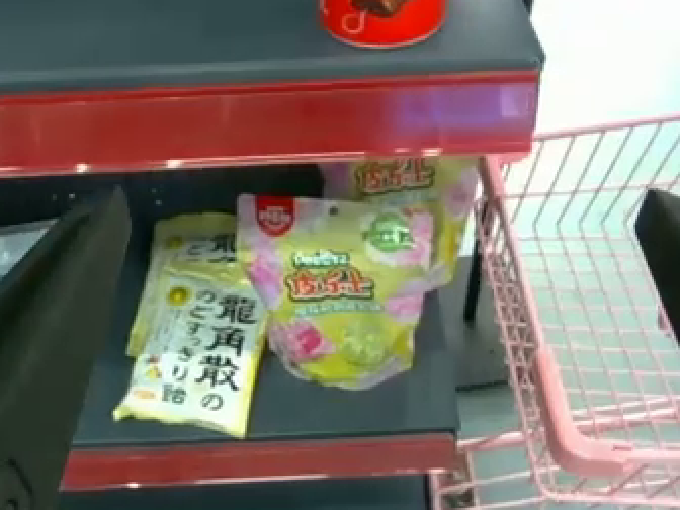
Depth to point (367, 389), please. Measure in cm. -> 66.6 cm
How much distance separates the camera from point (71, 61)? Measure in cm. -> 32.8 cm
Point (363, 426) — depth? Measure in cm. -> 64.5 cm
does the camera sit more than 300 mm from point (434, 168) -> Yes
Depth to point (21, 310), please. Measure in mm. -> 91 mm
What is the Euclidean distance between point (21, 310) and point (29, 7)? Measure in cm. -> 34.0 cm
